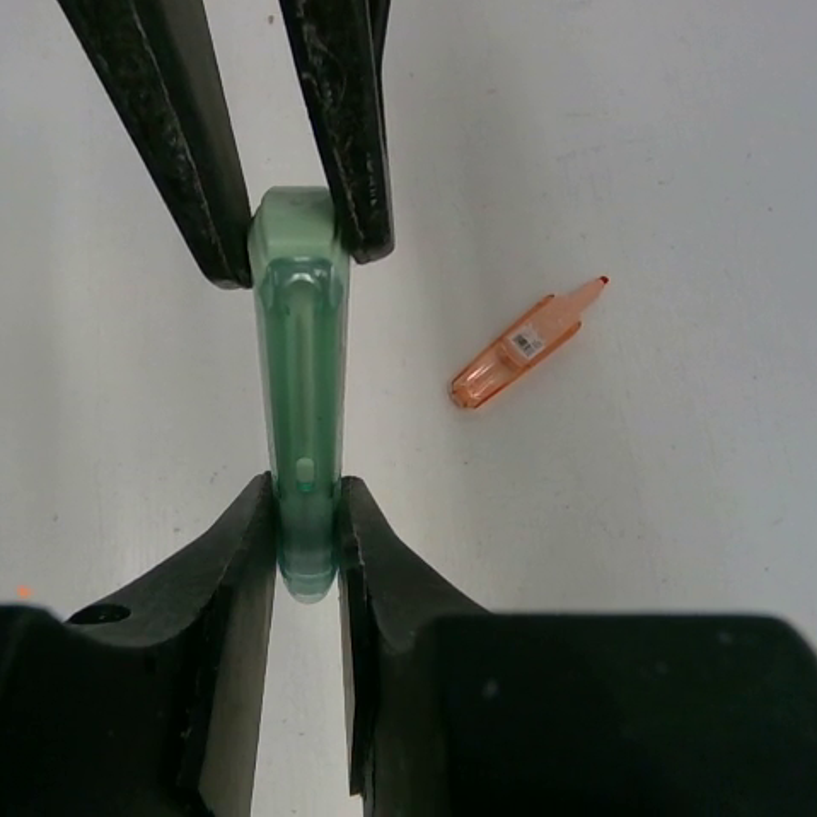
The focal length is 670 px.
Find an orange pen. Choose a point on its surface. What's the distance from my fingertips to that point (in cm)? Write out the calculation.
Where the fingertips would meet: at (309, 492), depth ≈ 14.9 cm
Orange pen: at (539, 331), depth ≈ 37.0 cm
Forward = object depth - fingertip depth = 37.0 - 14.9 = 22.1 cm
Right of the fingertips ≈ 11.8 cm
Down from the fingertips ≈ -6.4 cm
Total distance = sqrt(forward^2 + right^2 + down^2) = sqrt(22.1^2 + 11.8^2 + (-6.4)^2) = 25.9 cm
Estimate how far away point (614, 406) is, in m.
0.372
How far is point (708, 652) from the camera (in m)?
0.033
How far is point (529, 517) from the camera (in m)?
0.357
